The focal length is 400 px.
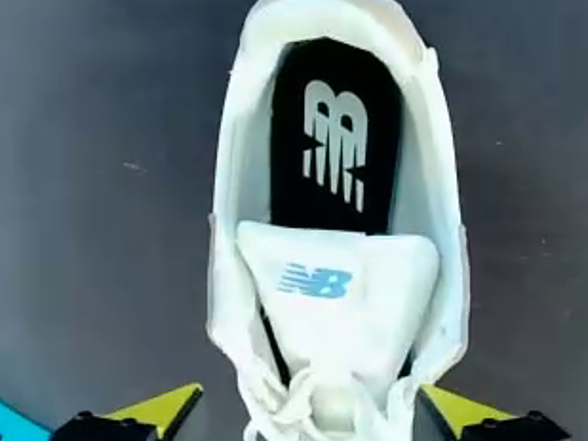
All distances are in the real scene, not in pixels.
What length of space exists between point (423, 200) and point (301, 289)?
0.06 metres

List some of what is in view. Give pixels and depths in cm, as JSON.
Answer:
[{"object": "white sneaker", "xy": [333, 286], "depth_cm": 13.1}]

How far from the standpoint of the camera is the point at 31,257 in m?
0.29

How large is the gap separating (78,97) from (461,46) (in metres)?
0.25

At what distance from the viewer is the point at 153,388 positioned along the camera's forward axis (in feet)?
0.93

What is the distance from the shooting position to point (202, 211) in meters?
0.24

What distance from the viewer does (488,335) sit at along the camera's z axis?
0.22m

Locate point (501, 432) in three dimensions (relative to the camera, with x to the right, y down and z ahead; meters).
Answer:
(0.048, 0.049, 0.075)

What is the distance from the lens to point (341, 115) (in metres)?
0.17

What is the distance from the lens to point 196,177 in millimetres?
241

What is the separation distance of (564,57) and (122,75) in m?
0.28

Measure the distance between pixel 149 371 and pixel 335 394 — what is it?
0.617ft

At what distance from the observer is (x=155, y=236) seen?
0.838ft

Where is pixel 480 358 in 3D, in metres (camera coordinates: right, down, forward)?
(0.118, 0.087, 0.226)

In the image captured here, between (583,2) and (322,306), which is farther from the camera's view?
(583,2)

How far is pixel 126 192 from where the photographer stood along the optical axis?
0.25 metres

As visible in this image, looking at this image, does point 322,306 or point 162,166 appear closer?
point 322,306

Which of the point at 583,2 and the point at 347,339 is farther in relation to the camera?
the point at 583,2
